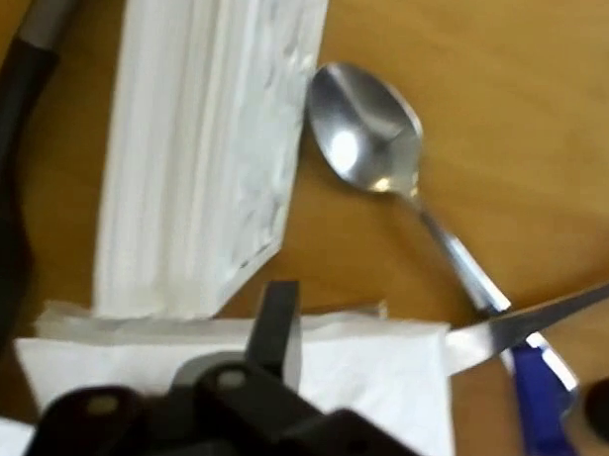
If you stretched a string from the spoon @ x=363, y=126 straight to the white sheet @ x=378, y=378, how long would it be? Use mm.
116 mm
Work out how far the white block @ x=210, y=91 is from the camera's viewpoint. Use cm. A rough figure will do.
17 cm
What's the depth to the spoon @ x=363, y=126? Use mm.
320 mm
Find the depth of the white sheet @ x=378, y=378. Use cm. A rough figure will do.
26 cm
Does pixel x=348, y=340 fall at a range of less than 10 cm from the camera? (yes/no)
no
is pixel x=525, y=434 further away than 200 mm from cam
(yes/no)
yes
